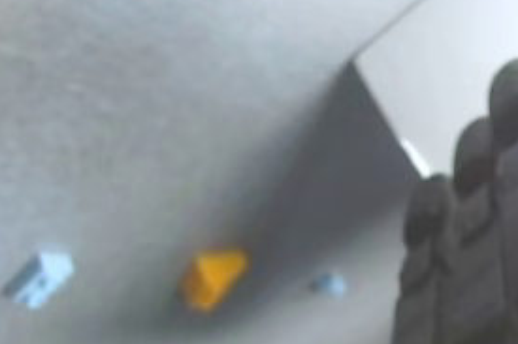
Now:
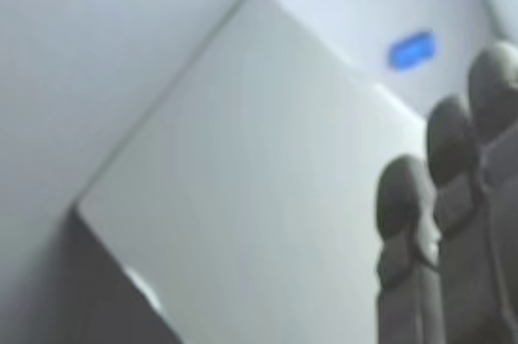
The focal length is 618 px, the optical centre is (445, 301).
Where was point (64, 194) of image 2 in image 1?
[346, 45]
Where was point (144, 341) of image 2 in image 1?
[352, 205]
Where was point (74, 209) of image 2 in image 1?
[352, 61]
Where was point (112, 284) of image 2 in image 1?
[350, 145]
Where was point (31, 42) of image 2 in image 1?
out of view
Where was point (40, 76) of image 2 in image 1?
out of view
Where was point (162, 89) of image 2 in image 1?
out of view
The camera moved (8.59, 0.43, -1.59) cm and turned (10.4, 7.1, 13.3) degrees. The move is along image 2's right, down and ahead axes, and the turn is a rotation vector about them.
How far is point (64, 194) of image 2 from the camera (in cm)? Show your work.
Match in image 1: (346, 45)
Lens distortion: small
With the camera's turn undone = (346, 45) rotated by (-10.4, -7.1, -13.3) degrees = (230, 199)
Parallax in x = 230 − 64 = 166 px
Pixels from centre = 230 − 445 = -215 px
Depth = (focal length × move right − pixels from centre × move ahead) / parallax = (618 × 8.59 − (-215) × (-1.59)) / 166 = (5308.62 − 341.85) / 166 = 4966.77 / 166 = 29.9 cm
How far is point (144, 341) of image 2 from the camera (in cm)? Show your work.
Match in image 1: (352, 205)
Lens distortion: small
With the camera's turn undone = (352, 205) rotated by (-10.4, -7.1, -13.3) degrees = (266, 349)
Parallax in x = 266 − 144 = 122 px
Pixels from centre = 266 − 445 = -179 px
Depth = (focal length × move right − pixels from centre × move ahead) / parallax = (618 × 8.59 − (-179) × (-1.59)) / 122 = (5308.62 − 284.61) / 122 = 5024.01 / 122 = 41.2 cm
